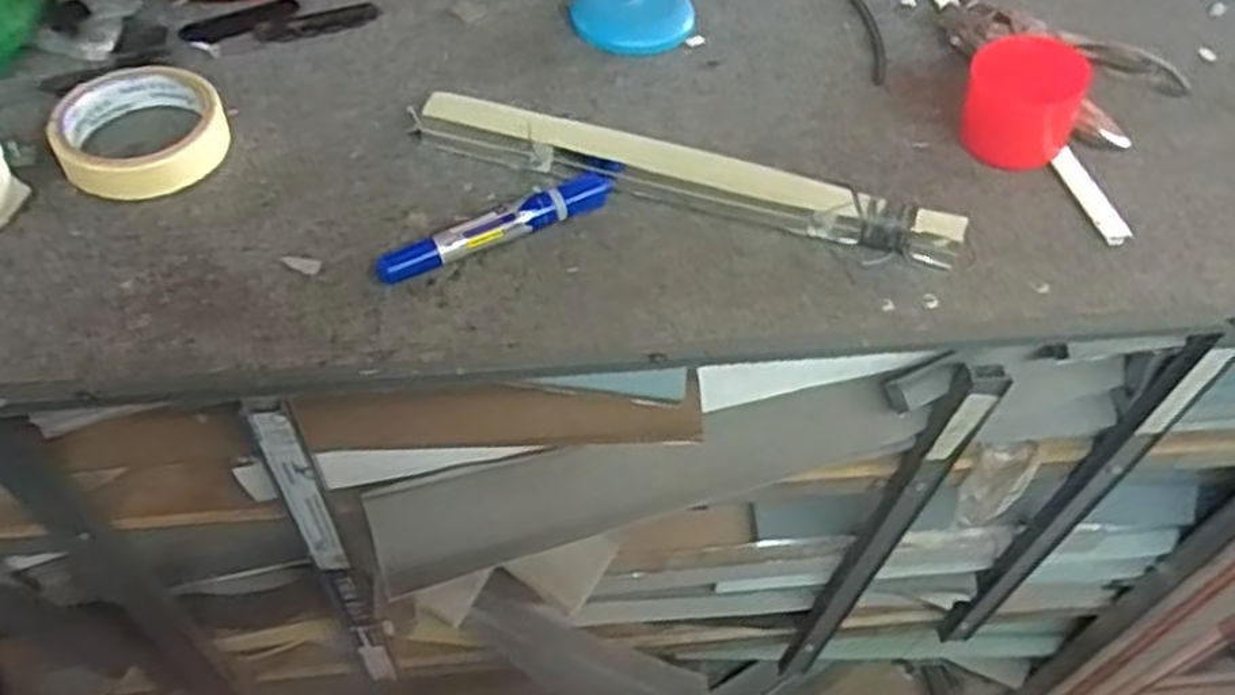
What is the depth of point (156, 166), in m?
0.54
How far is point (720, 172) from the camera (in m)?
0.53
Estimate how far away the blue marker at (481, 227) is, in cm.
52.4
